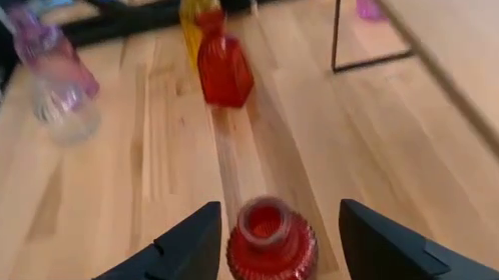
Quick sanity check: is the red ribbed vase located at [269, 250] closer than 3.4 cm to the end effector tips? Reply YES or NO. NO
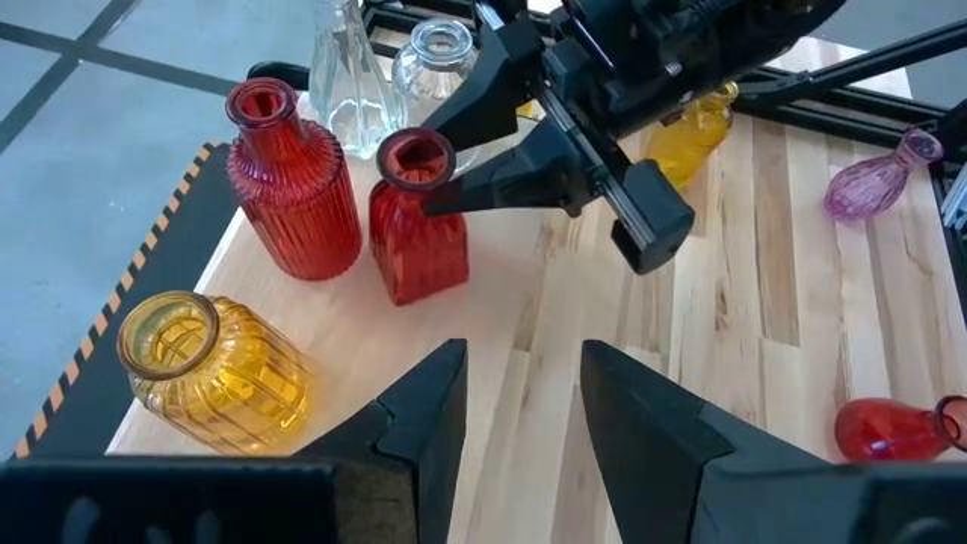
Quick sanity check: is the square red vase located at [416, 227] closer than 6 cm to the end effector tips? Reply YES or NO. NO
